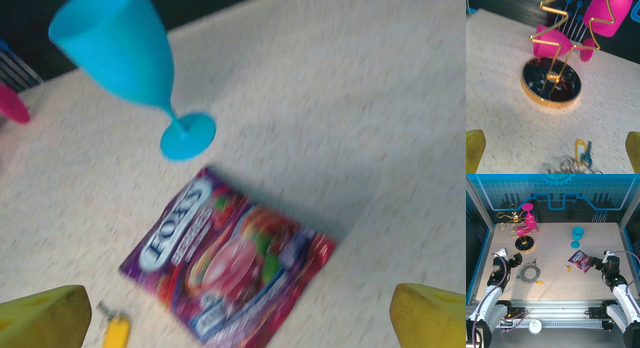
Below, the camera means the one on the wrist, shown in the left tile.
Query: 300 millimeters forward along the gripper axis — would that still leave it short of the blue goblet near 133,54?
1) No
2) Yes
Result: 1
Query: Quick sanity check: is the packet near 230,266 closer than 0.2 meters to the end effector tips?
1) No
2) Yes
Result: 2
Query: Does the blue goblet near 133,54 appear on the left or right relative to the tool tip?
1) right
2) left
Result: 2
